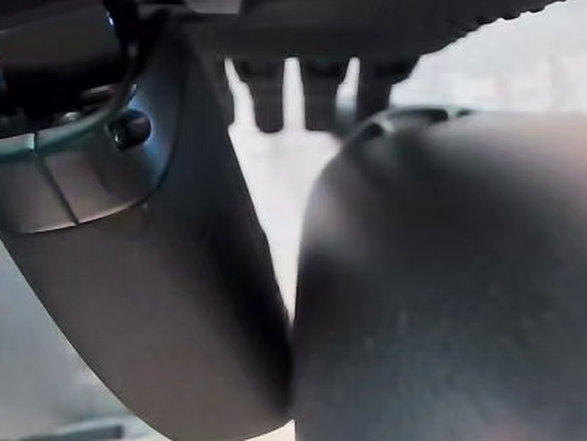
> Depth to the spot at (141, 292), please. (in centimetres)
7
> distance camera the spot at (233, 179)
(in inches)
3
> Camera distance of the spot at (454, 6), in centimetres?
6
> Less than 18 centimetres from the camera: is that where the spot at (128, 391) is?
yes
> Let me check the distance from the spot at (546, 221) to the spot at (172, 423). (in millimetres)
78
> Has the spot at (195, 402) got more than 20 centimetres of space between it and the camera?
no
